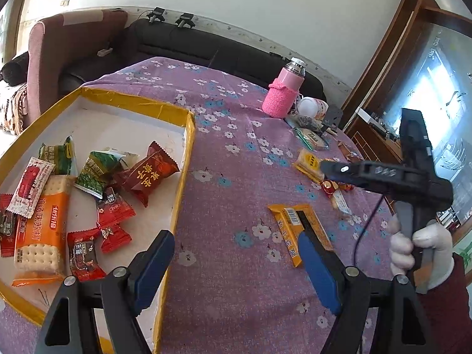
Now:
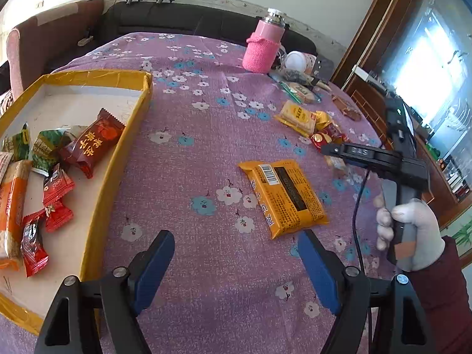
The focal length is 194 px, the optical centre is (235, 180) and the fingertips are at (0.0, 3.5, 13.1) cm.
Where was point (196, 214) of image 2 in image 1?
[238, 246]
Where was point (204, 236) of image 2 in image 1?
[245, 263]
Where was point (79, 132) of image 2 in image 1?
[130, 160]
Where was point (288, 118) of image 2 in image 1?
[303, 165]
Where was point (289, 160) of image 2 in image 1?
[305, 204]
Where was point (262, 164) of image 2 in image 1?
[287, 207]
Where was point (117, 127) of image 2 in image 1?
[169, 163]
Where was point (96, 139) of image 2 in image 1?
[153, 172]
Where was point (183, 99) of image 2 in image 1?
[217, 140]
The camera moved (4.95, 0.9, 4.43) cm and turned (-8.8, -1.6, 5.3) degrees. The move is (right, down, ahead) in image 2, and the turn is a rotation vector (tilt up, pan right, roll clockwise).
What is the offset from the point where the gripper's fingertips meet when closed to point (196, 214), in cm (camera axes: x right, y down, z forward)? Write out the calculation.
Same point in image 1: (238, 246)
Lens distortion: small
Without the rotation = (238, 246) rotated by (8.8, 1.6, -5.3) degrees = (248, 213)
Parallax in x = 248 - 196 = 52 px
Pixels from centre = 248 - 235 = 13 px
Depth = (focal length * move right - pixels from centre * move ahead) / parallax = (194 * 4.95 - 13 * 4.43) / 52 = (960.3 - 57.59) / 52 = 902.71 / 52 = 17.4 cm
Right of the camera = (x - centre x) * depth / focal length = (196 - 235) * 17.4 / 194 = -3.5 cm
Down from the camera = (y - centre y) * depth / focal length = (214 - 180) * 17.4 / 194 = 3.0 cm
From the fingertips = (right, down, depth) - fingertips = (-3.5, 3.0, 17.4) - (0.0, 3.5, 13.1) = (-3.5, -0.5, 4.3) cm
Between the fingers? no
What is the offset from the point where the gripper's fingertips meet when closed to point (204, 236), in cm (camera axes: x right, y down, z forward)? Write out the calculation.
Same point in image 1: (245, 263)
Lens distortion: small
Without the rotation = (245, 263) rotated by (8.8, 1.6, -5.3) degrees = (256, 228)
Parallax in x = 256 - 204 = 52 px
Pixels from centre = 256 - 235 = 21 px
Depth = (focal length * move right - pixels from centre * move ahead) / parallax = (194 * 4.95 - 21 * 4.43) / 52 = (960.3 - 93.03) / 52 = 867.27 / 52 = 16.7 cm
Right of the camera ~ -2.9 cm
Down from the camera ~ 5.0 cm
From the fingertips = (right, down, depth) - fingertips = (-2.9, 5.0, 16.7) - (0.0, 3.5, 13.1) = (-2.9, 1.5, 3.6) cm
Between the fingers? no
